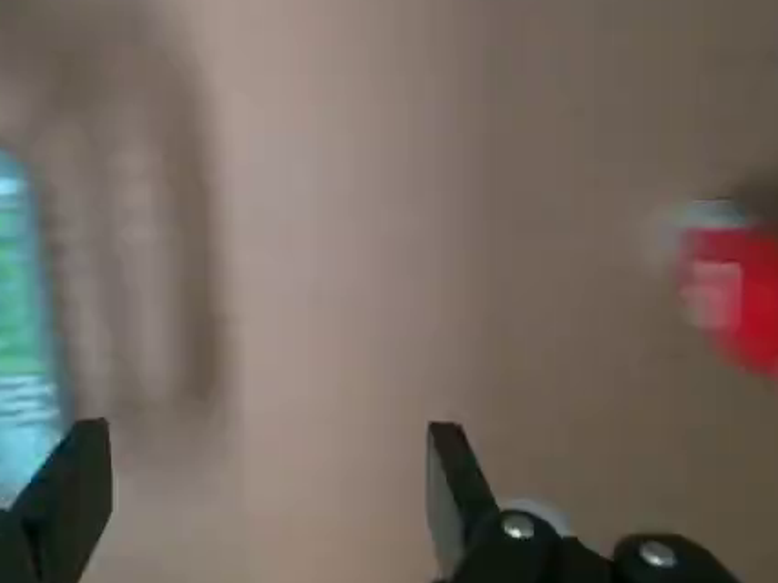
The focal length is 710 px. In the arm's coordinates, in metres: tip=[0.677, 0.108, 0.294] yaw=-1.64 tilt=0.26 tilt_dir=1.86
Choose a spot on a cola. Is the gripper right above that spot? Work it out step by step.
Cola: pixel (773, 310)
Spot straight below the gripper: (411, 189)
Gap right in the picture: about 0.152 m
Gap up in the picture: about -0.014 m
Picture right, in the arm's axes = (cos(yaw), sin(yaw)) = (cos(-1.64), sin(-1.64)) = (-0.069, -0.998)
Picture up, in the arm's axes = (-sin(yaw), cos(yaw)) = (0.998, -0.069)
Move = gap right * picture right + gap up * picture up = 0.152 * (-0.069, -0.998) + (-0.014) * (0.998, -0.069) = (-0.024, -0.151) m
New position = tip + move = (0.677, 0.108) + (-0.024, -0.151) = (0.653, -0.043) m
Length of the move = sqrt((-0.024)^2 + (-0.151)^2) = 0.153 m
Lined up (within 0.02 m)? 0.153 >= 0.02, so no
